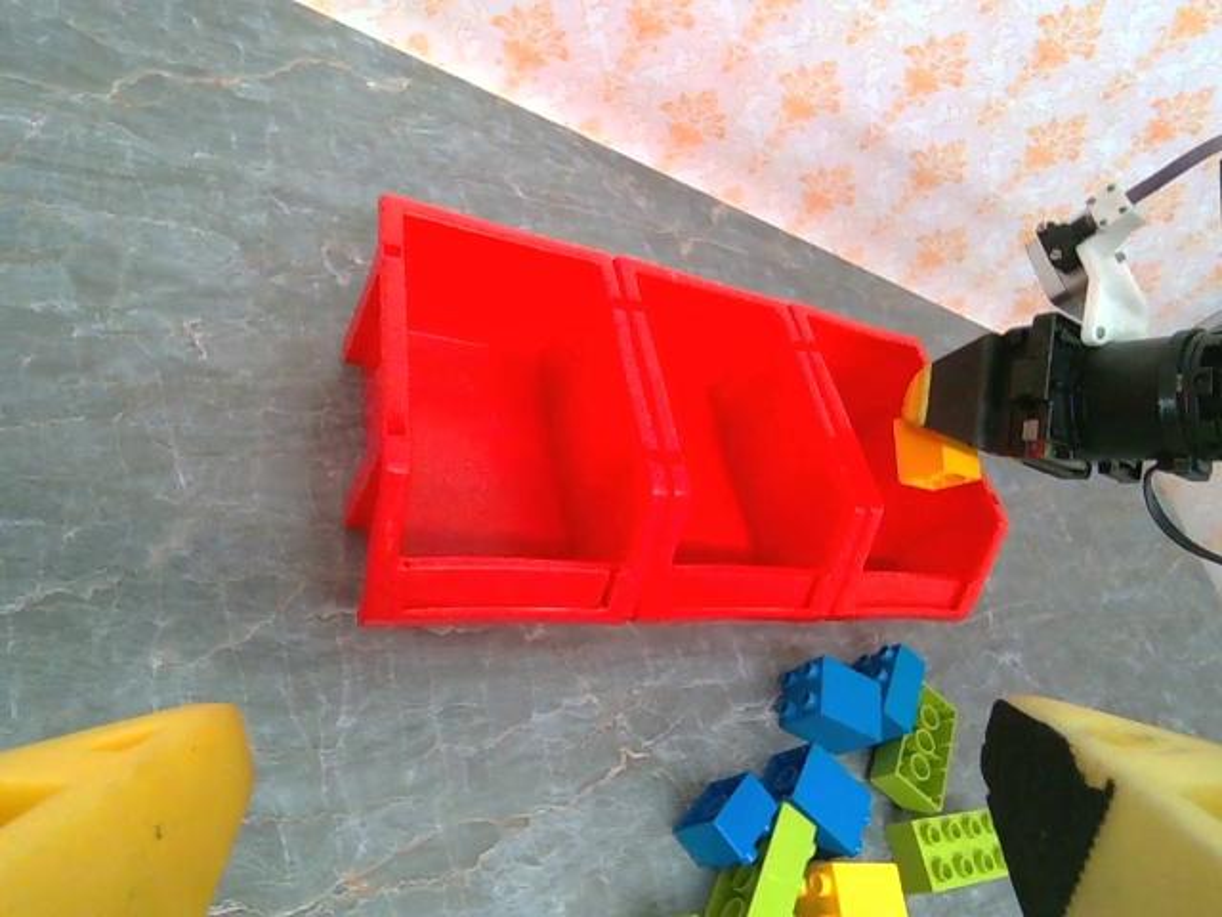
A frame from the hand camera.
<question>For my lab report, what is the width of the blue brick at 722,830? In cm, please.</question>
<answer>about 4.3 cm</answer>
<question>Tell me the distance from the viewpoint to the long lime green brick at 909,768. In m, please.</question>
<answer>about 0.382 m</answer>
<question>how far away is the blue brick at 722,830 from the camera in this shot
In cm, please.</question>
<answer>about 30.6 cm</answer>
